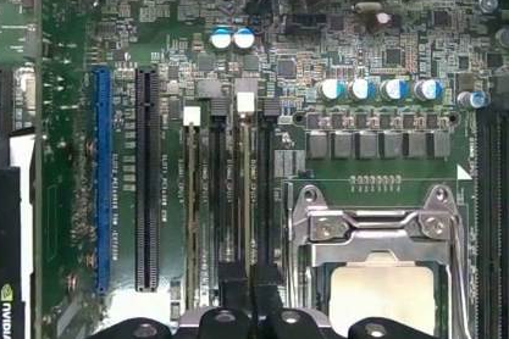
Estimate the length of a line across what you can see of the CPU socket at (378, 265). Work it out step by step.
Physical span ≈ 7.5 cm
Edge pixels: (288, 267), (466, 265)
Span in pixels = √((466 - 288)² + (267 - 265)²) = 178 px
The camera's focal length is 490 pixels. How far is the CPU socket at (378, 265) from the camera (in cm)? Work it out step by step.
Distance = focal length · physical span / span in pixels = 490 · 7.5 / 178 = 20.6 cm
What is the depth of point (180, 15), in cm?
20.4
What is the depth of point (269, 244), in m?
0.201
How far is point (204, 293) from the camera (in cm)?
19.8
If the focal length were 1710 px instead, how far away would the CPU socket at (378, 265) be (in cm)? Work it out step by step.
Distance = focal length · physical span / span in pixels = 1710 · 7.5 / 178 = 72.1 cm
